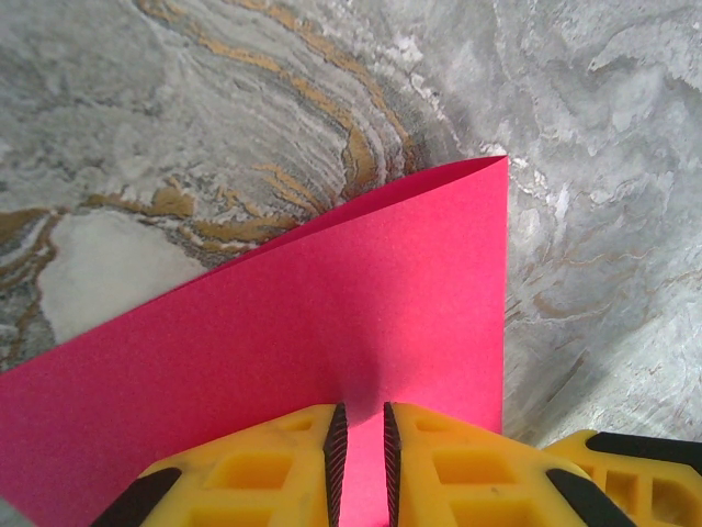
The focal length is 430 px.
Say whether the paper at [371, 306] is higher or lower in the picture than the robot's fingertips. higher
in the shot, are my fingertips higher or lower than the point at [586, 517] higher
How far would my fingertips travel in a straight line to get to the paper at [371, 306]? 2.9 centimeters
